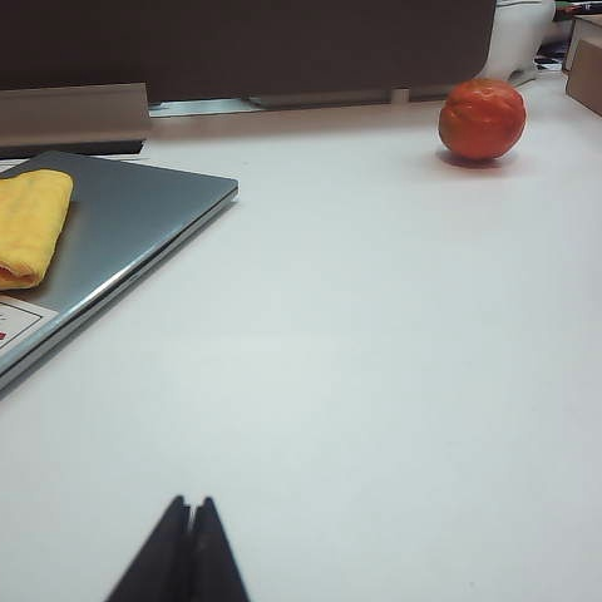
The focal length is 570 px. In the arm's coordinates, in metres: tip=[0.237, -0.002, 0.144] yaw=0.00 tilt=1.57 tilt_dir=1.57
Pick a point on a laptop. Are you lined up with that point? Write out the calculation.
Laptop: pixel (122, 221)
Where the gripper would land if lowered vertically: below the picture
Gap right in the picture ≈ -0.106 m
Gap up in the picture ≈ 0.360 m
Picture right, in the arm's axes = (cos(yaw), sin(yaw)) = (cos(0.00), sin(0.00)) = (1.000, 0.000)
Picture up, in the arm's axes = (-sin(yaw), cos(yaw)) = (0.000, 1.000)
Move = gap right × picture right + gap up × picture up = -0.106 × (1.000, 0.000) + 0.360 × (0.000, 1.000) = (-0.106, 0.360) m
New position = tip + move = (0.237, -0.002) + (-0.106, 0.360) = (0.131, 0.358) m
Distance to move = √((-0.106)² + 0.360²) = 0.375 m
Lined up (within 0.02 m)? 0.375 ≥ 0.02, so no
